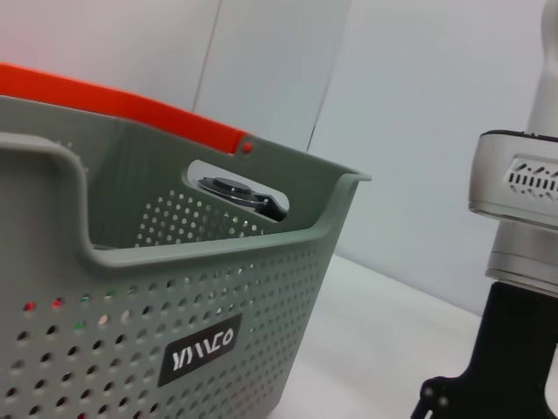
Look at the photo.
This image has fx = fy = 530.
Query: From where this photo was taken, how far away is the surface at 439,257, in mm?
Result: 898
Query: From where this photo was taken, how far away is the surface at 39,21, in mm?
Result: 439
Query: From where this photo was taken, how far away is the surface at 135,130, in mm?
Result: 488
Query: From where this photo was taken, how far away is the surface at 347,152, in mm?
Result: 969
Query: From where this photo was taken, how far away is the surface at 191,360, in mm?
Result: 248
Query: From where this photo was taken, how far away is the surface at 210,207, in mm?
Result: 475
